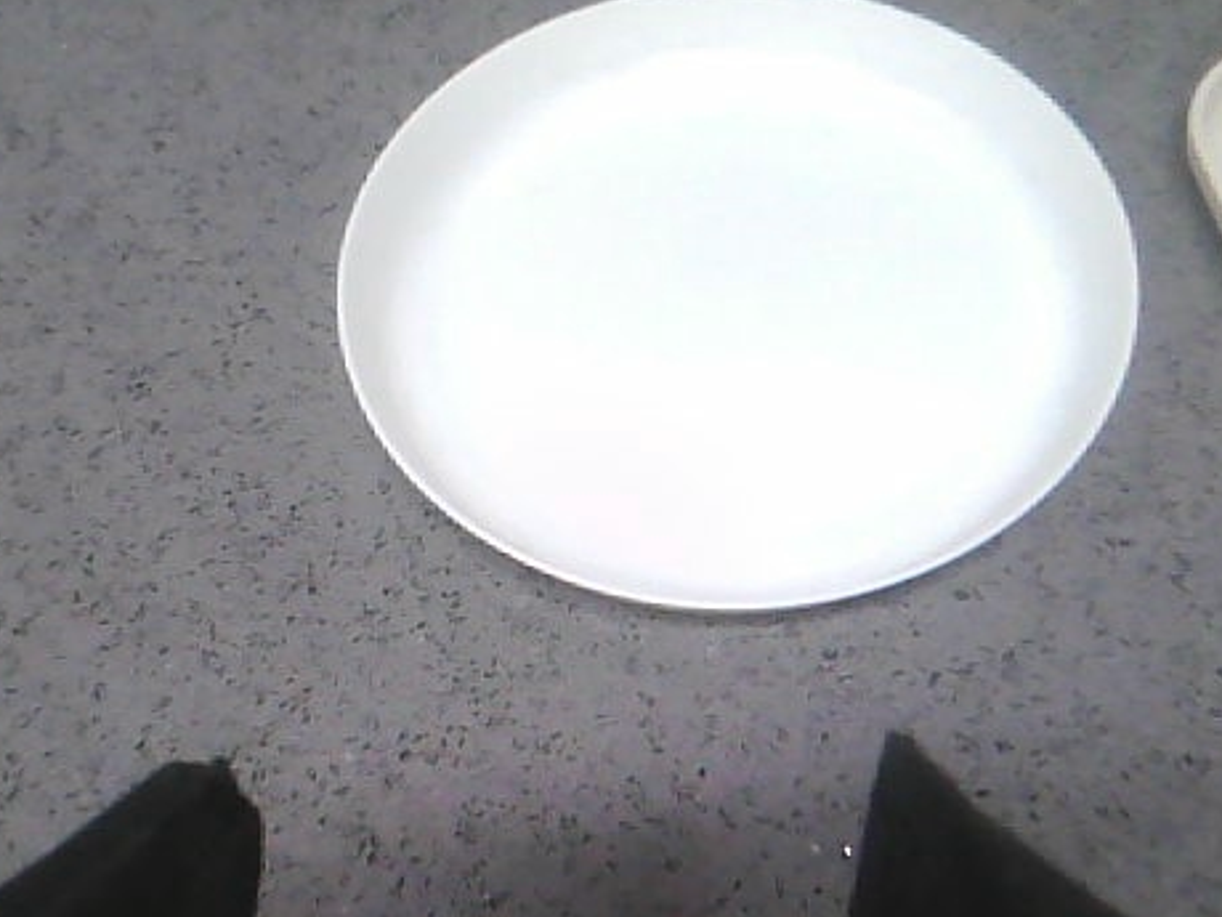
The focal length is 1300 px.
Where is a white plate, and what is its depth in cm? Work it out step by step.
Position in the image: (742, 291)
Endpoints: (341, 296), (1135, 296)
Size in the image = 1135 − 341 = 794 px
Real size ≈ 18.2 cm
Distance from the camera = focal length × real size / size in the image = 1300 × 18.2 / 794 = 29.8 cm
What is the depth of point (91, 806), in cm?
27.6
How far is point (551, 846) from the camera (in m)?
0.265
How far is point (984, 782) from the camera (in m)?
0.263
